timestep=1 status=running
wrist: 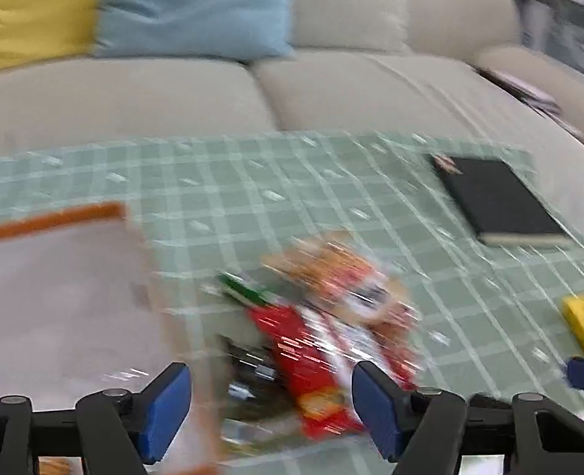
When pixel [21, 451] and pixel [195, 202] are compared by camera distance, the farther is pixel [195, 202].
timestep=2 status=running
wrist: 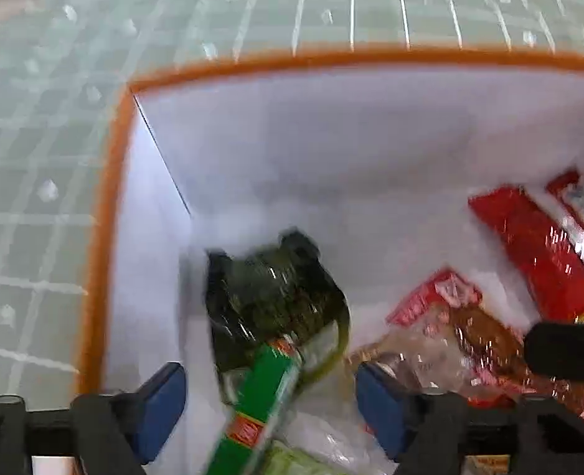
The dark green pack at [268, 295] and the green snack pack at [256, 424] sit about 6.1 cm from each other.
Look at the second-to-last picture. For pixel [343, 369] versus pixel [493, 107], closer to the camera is pixel [343, 369].
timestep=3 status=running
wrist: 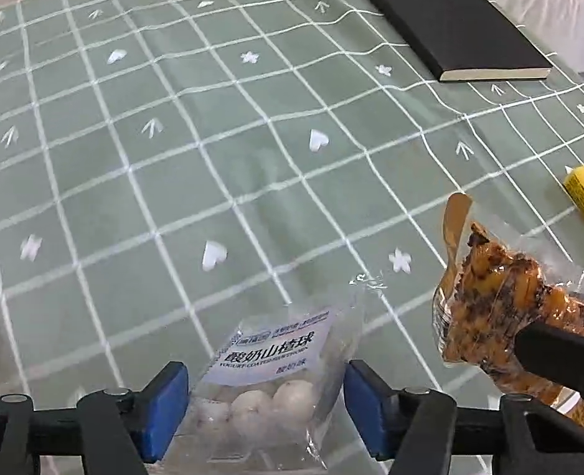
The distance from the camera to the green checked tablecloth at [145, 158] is 27.5 cm.
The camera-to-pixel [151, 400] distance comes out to 10.2 cm.
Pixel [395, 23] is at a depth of 38.1 cm.
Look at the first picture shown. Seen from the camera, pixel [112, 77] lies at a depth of 81.8 cm.
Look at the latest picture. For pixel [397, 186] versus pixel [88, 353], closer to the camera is pixel [88, 353].
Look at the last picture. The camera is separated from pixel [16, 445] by 6.5 cm.
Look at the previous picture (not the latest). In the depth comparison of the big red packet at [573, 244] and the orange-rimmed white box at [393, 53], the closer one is the orange-rimmed white box.
